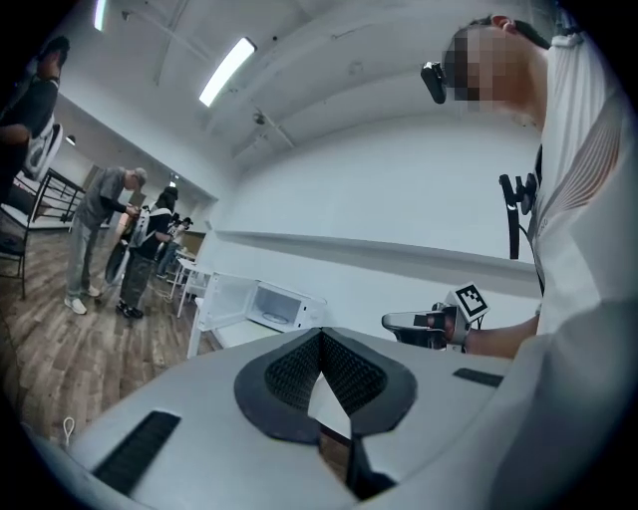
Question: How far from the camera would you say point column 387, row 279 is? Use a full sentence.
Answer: In camera coordinates, point column 387, row 279 has a depth of 38.4 in.

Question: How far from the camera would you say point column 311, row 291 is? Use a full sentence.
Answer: In camera coordinates, point column 311, row 291 has a depth of 48.9 in.

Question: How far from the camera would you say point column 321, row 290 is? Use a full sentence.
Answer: In camera coordinates, point column 321, row 290 has a depth of 47.2 in.

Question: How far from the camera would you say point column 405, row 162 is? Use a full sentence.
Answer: In camera coordinates, point column 405, row 162 has a depth of 40.7 in.

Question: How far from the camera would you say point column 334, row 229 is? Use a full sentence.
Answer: In camera coordinates, point column 334, row 229 has a depth of 44.9 in.

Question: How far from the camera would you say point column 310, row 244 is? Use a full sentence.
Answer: In camera coordinates, point column 310, row 244 has a depth of 56.2 in.

